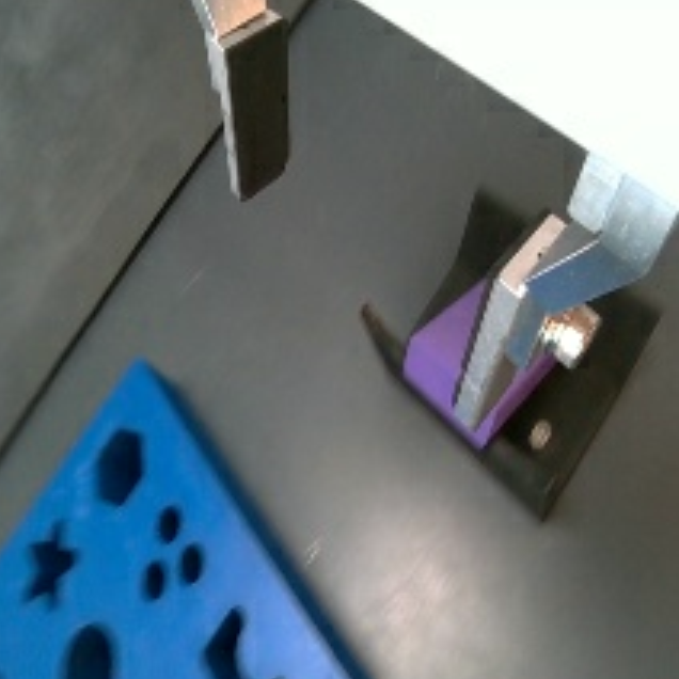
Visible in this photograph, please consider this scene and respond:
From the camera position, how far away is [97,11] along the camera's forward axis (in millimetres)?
424

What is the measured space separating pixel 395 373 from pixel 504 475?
0.083 metres

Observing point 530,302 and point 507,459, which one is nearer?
point 530,302

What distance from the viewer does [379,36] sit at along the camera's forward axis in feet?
1.473

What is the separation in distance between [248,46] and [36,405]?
0.411 meters

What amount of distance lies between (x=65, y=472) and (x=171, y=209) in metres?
0.204

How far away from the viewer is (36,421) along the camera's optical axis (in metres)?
0.439

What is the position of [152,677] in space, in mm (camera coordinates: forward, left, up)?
(281, 109, -148)

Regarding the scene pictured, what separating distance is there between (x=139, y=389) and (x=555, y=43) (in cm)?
33.3

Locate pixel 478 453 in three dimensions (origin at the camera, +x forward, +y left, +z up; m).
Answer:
(0.293, -0.081, -0.050)

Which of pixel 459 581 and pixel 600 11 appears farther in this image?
pixel 459 581

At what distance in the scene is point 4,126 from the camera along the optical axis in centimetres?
41.1

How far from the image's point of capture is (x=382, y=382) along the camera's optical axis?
34.8cm

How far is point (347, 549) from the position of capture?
0.320 m

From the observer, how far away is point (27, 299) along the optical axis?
0.430m

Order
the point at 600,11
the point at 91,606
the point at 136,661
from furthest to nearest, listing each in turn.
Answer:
1. the point at 91,606
2. the point at 136,661
3. the point at 600,11

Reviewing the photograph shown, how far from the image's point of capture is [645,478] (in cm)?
28.2

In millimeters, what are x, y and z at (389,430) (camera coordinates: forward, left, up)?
(336, -33, -46)

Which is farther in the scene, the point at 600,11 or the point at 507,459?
the point at 507,459

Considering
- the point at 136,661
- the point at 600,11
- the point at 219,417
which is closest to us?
the point at 600,11

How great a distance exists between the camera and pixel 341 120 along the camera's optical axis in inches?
17.08

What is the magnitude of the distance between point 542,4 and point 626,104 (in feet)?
0.049

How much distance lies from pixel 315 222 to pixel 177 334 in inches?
5.31
